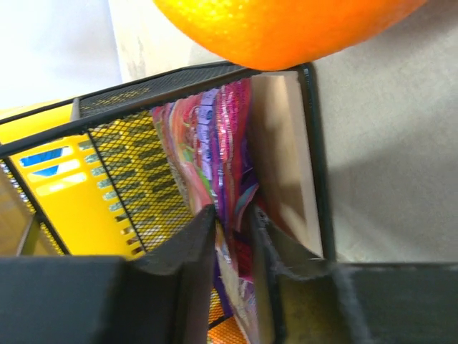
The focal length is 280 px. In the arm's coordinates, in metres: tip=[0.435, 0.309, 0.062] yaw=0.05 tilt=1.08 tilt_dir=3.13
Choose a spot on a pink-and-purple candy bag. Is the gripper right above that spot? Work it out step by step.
Pink-and-purple candy bag: at (218, 143)
Where the gripper would land: (278, 189)
Gap right in the picture ≈ -0.008 m
Gap up in the picture ≈ 0.041 m
Picture right, in the arm's axes = (cos(yaw), sin(yaw)) = (cos(0.05), sin(0.05)) = (0.999, 0.050)
Picture up, in the arm's axes = (-sin(yaw), cos(yaw)) = (-0.050, 0.999)
Move = gap right × picture right + gap up × picture up = -0.008 × (0.999, 0.050) + 0.041 × (-0.050, 0.999) = (-0.010, 0.041) m
Target = tip + move = (0.435, 0.309) + (-0.010, 0.041) = (0.425, 0.350) m
Length of the move = √((-0.010)² + 0.041²) = 0.042 m
Lined up (within 0.02 m)? 0.042 ≥ 0.02, so no
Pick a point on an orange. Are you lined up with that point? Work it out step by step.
Orange: at (286, 29)
Where the gripper would land: (278, 189)
Gap right in the picture ≈ 0.037 m
Gap up in the picture ≈ 0.103 m
Picture right, in the arm's axes = (cos(yaw), sin(yaw)) = (cos(0.05), sin(0.05)) = (0.999, 0.050)
Picture up, in the arm's axes = (-sin(yaw), cos(yaw)) = (-0.050, 0.999)
Move = gap right × picture right + gap up × picture up = 0.037 × (0.999, 0.050) + 0.103 × (-0.050, 0.999) = (0.032, 0.105) m
Target = tip + move = (0.435, 0.309) + (0.032, 0.105) = (0.467, 0.414) m
Length of the move = √(0.032² + 0.105²) = 0.110 m
Lined up (within 0.02 m)? 0.110 ≥ 0.02, so no
